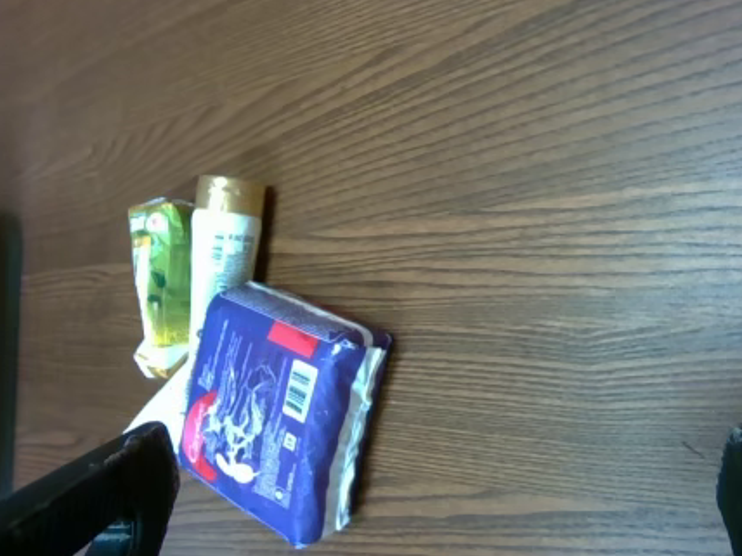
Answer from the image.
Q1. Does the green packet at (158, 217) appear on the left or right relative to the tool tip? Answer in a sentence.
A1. Aligning the TCP with the green packet at (158, 217) requires a shift to the left.

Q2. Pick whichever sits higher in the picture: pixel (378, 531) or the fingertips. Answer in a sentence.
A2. The fingertips are higher in the picture.

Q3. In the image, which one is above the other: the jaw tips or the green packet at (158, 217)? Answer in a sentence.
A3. In the image, the green packet at (158, 217) is above the jaw tips.

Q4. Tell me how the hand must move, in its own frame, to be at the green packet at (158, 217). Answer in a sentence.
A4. In the gripper frame, the offset from the fingertips to the green packet at (158, 217) is 8.6 in to the left, 3.3 in down and 12.7 in forward.

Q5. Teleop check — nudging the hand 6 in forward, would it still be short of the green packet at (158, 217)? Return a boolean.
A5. true

